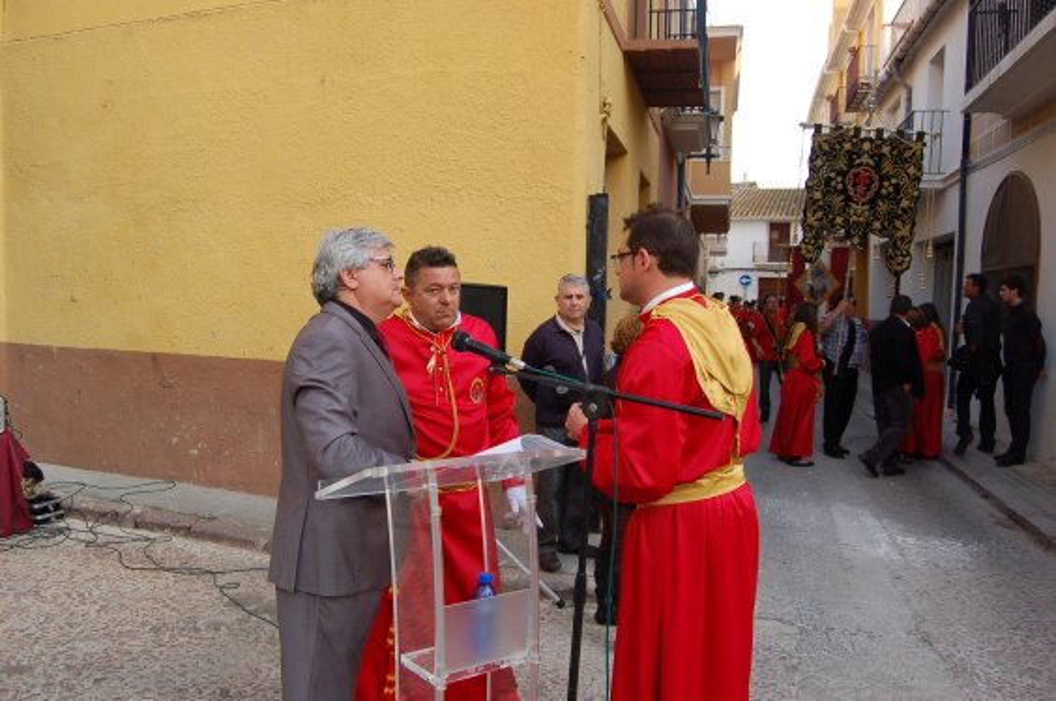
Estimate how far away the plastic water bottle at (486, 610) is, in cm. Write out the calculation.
Edge pixels: (486, 572), (482, 653)
Physical size across the line of sight ~ 22.4 cm
Apparent size = sqrt((486 - 482)**2 + (653 - 572)**2) = 81 px
Focal length ~ 900 px
Depth = focal length * physical size / apparent size = 900 * 22.4 / 81 = 248.9 cm
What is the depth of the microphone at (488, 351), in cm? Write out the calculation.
Edge pixels: (452, 336), (520, 370)
Physical size across the line of sight ~ 22.5 cm
Apparent size = sqrt((520 - 452)**2 + (370 - 336)**2) = 76 px
Depth = focal length * physical size / apparent size = 900 * 22.5 / 76 = 266.4 cm
